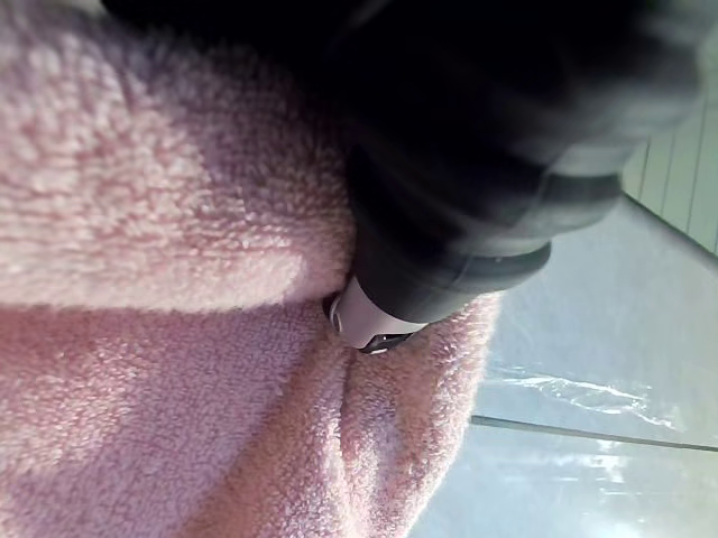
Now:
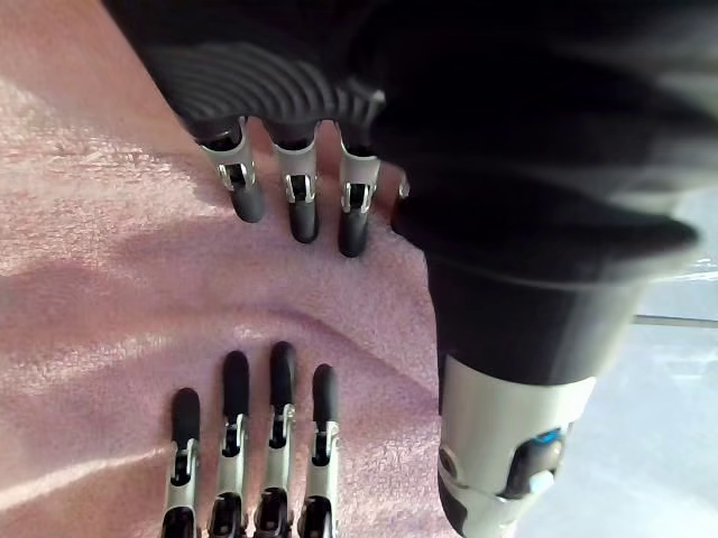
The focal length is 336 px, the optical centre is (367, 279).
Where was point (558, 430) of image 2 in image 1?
on the gripper
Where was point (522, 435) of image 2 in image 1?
moved
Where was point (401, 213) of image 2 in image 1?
on the gripper
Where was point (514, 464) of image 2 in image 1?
on the gripper
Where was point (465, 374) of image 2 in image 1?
on the gripper
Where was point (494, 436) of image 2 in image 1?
moved
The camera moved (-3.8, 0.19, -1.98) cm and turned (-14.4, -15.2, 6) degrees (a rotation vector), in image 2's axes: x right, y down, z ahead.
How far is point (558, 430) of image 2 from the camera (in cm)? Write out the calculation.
Match in image 1: it moves with the camera, so can't triangulate
Depth ≈ 6.6 cm
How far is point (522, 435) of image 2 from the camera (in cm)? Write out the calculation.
Match in image 1: it moved, so can't triangulate
Depth ≈ 6.7 cm
